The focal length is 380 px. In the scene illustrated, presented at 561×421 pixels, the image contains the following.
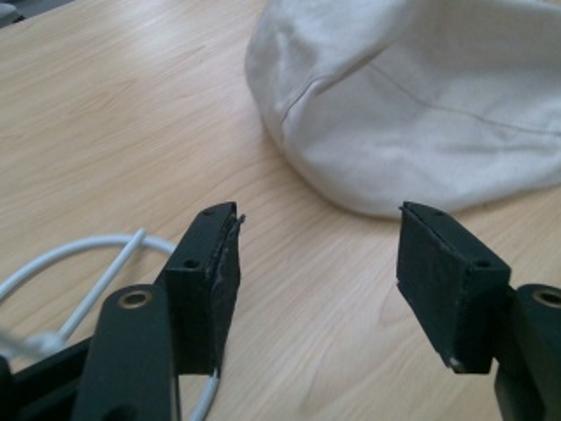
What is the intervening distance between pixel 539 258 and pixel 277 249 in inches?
5.58

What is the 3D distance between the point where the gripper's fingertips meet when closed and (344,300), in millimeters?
99

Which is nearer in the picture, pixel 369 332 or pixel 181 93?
pixel 369 332

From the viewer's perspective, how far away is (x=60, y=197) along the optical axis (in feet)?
0.821

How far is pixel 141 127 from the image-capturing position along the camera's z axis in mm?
287

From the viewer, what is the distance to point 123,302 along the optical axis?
0.068 meters

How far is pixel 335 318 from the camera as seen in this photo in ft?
0.629

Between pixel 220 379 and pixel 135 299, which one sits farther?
pixel 220 379

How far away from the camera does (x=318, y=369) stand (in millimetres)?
178

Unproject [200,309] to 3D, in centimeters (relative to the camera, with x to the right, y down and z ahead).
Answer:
(-1.6, 1.9, 7.4)

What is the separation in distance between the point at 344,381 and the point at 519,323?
124 mm

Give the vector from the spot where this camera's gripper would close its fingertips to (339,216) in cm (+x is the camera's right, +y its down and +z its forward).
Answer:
(2.5, 0.2, 11.6)

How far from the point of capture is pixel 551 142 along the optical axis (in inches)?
8.82

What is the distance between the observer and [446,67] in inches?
8.65

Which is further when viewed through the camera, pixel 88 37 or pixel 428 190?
pixel 88 37

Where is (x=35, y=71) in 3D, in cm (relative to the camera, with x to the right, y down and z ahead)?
(-22.1, -12.6, 34.2)

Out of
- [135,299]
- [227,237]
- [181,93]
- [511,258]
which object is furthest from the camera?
[181,93]

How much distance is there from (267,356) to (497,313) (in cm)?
13.0

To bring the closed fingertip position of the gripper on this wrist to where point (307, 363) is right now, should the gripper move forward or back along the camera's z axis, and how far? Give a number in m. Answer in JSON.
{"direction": "forward", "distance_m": 0.068}

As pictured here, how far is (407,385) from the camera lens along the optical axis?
0.172 m

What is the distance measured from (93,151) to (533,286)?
27.9 centimetres

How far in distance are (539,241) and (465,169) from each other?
0.184 ft

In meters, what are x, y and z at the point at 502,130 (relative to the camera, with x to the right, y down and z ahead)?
(0.132, -0.048, 0.225)

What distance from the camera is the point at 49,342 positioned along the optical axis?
16.0 cm

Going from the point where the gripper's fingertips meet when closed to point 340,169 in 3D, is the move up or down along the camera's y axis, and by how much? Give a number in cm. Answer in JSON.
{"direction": "up", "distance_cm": 2.4}

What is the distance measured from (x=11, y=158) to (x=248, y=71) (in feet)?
0.607

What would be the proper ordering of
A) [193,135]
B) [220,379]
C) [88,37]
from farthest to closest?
[88,37] > [193,135] > [220,379]
